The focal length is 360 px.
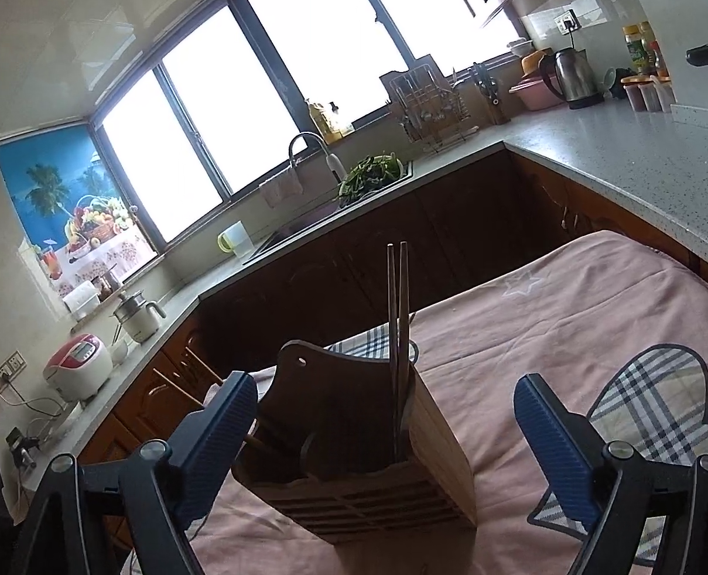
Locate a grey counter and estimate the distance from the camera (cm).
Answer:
(669, 180), 35.1 cm

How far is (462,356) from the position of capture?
41.4 cm

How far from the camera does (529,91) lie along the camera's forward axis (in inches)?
47.31

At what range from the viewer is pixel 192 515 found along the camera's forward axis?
0.07 meters

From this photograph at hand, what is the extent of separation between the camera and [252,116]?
187.1cm

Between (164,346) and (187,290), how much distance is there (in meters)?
0.73

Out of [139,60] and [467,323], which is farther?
[139,60]

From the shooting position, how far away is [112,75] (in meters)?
1.68

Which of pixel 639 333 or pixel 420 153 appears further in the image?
pixel 420 153

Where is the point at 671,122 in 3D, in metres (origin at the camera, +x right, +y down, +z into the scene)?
(0.678, -0.355, 0.485)

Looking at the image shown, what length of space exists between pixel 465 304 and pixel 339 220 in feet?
2.83

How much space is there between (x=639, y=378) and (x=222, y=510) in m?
0.49

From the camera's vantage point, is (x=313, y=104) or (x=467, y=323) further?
(x=313, y=104)

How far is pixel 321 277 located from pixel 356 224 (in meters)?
0.26

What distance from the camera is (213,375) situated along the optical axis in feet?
4.52

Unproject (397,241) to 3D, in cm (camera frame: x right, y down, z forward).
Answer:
(16.0, -16.8, 130.7)

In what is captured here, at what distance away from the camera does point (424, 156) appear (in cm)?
151.4

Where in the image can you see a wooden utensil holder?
[376, 466]

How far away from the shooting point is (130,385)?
3.477 ft
